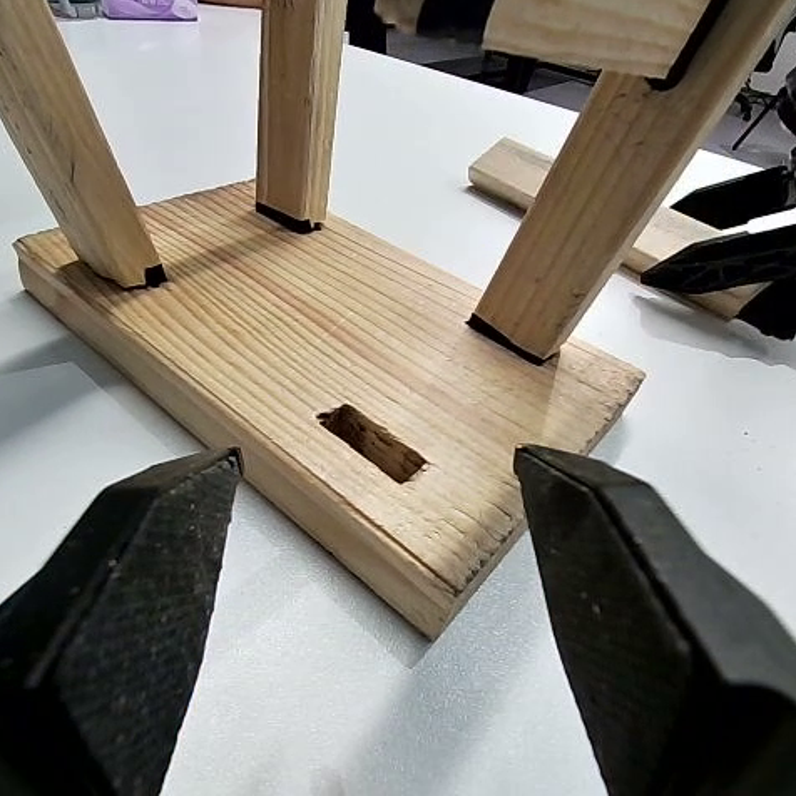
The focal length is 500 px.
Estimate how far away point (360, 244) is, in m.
0.265
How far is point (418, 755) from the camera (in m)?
0.125
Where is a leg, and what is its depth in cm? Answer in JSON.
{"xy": [10, 42], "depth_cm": 15.1}
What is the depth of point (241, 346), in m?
0.191
